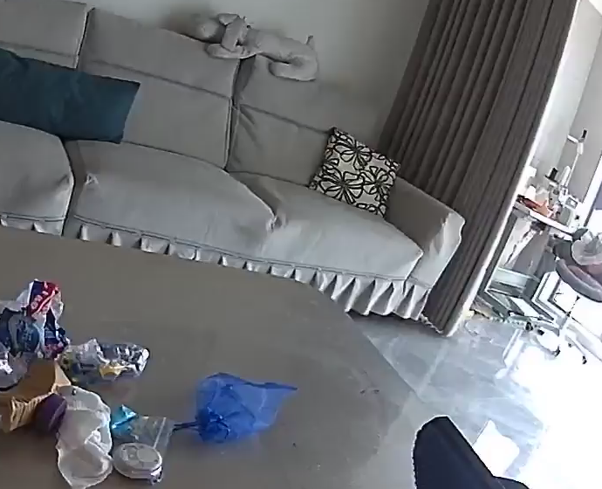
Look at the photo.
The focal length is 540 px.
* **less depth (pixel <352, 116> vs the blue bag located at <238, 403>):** The blue bag located at <238, 403>.
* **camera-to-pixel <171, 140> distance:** 7 ft.
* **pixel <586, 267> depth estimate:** 11 ft.
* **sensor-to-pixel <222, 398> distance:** 2 ft.
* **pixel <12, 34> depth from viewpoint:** 6 ft.
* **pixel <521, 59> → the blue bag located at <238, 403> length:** 8 ft.
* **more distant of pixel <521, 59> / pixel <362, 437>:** Pixel <521, 59>.
